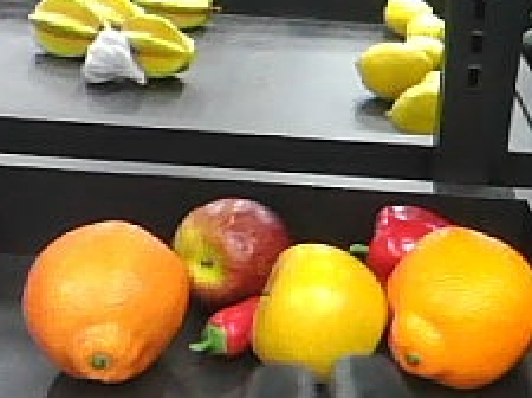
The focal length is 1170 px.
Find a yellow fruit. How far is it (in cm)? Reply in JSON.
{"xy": [320, 304], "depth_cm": 66.7}
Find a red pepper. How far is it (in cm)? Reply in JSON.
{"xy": [407, 233], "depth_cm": 76.9}
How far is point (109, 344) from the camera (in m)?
0.657
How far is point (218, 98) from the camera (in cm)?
124.1
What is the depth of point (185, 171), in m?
0.843
